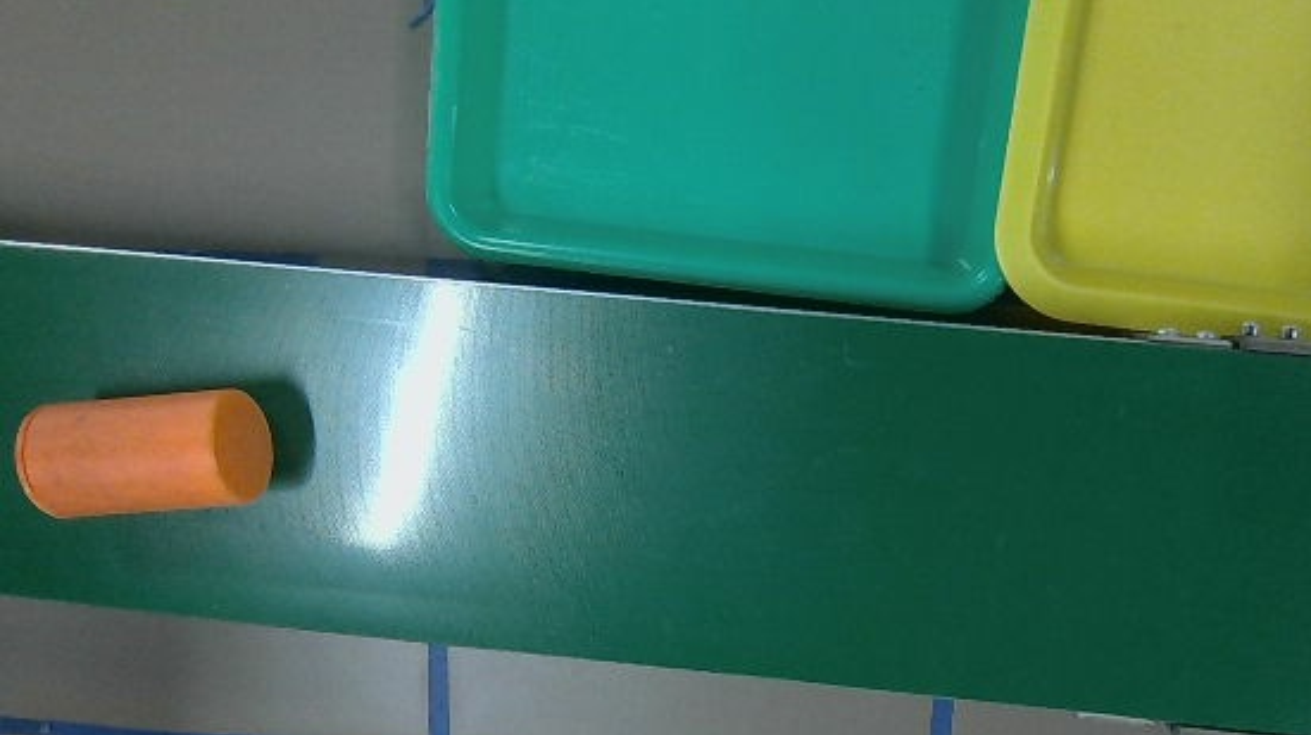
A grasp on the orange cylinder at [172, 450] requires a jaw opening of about 1.7 inches.
